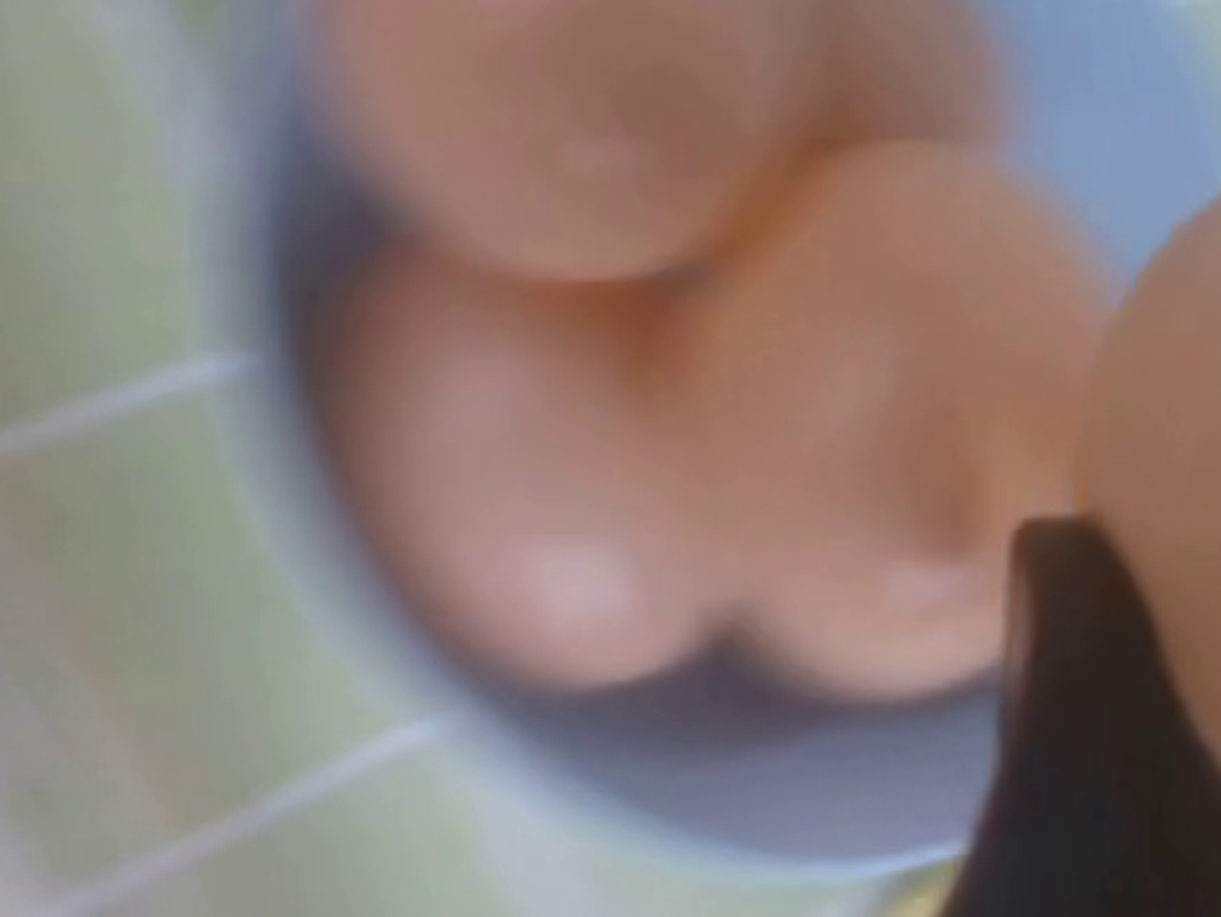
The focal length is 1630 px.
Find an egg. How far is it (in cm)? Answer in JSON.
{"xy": [557, 61], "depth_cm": 14.2}
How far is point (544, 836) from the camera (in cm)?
20.4
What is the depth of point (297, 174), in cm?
16.1
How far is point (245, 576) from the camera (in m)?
0.19
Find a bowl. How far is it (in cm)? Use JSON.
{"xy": [758, 774], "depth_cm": 17.4}
